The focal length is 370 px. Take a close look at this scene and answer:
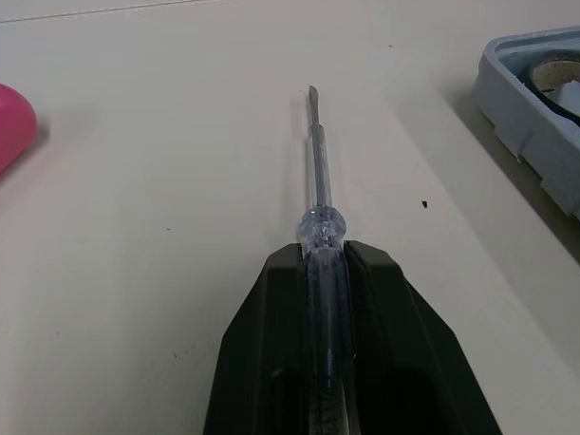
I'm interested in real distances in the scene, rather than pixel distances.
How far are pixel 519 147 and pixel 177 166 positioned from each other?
0.371 ft

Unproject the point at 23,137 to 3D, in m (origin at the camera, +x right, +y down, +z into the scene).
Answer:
(-0.084, -0.025, 0.117)

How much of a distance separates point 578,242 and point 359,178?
6.6cm

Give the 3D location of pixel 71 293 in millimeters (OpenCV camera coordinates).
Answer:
(-57, 20, 97)

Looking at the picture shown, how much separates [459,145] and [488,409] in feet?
0.32

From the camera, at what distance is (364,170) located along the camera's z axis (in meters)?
0.12

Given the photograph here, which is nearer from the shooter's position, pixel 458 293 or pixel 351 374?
pixel 351 374

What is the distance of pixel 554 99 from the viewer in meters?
0.13

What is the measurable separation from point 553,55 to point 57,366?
0.618 feet

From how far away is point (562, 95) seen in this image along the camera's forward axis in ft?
0.43

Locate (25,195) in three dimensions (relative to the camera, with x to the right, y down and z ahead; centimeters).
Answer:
(-8.3, -0.7, 11.7)

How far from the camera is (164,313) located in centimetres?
9.4

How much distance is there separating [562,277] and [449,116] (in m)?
0.07

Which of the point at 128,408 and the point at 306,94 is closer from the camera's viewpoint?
the point at 128,408

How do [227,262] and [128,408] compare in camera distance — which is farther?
[227,262]

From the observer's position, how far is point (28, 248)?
10.5 cm

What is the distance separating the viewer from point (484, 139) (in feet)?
0.44

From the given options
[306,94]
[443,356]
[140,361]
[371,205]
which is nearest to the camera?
[443,356]

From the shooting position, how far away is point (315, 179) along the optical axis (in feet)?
0.39

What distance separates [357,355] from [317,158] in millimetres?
71

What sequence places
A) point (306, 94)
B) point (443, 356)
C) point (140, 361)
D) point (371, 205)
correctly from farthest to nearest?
point (306, 94) → point (371, 205) → point (140, 361) → point (443, 356)

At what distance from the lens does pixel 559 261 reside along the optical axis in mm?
103

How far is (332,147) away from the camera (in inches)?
5.09
